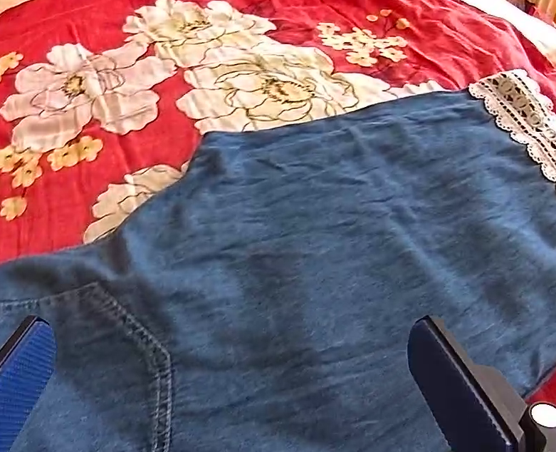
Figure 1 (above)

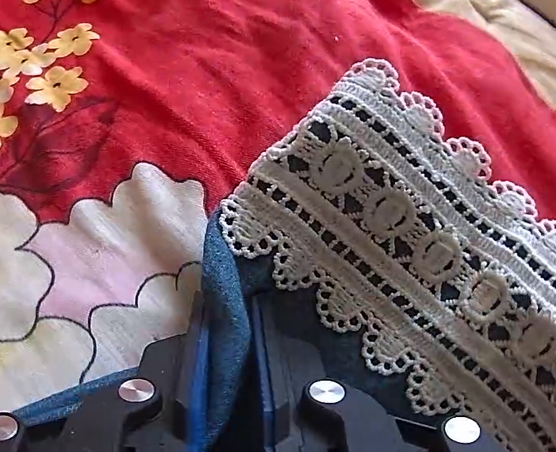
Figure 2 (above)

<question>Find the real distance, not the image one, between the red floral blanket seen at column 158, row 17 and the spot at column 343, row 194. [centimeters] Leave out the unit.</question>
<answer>13.0</answer>
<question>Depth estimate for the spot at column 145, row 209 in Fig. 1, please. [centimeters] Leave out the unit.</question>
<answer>25.1</answer>
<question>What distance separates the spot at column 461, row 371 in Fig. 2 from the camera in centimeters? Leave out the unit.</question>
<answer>10.3</answer>
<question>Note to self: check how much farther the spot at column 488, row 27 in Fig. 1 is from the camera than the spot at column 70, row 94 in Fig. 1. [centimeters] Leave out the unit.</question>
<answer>7.3</answer>
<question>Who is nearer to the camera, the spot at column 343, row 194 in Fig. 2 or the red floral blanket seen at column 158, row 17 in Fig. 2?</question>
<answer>spot at column 343, row 194 in Fig. 2</answer>
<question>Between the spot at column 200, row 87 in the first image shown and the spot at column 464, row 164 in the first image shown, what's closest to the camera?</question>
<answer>spot at column 464, row 164 in the first image shown</answer>
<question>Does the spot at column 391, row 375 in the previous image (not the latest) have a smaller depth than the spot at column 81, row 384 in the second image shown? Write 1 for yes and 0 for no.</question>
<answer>0</answer>
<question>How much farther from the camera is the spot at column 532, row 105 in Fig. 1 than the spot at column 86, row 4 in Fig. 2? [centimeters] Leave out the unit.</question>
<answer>12.8</answer>
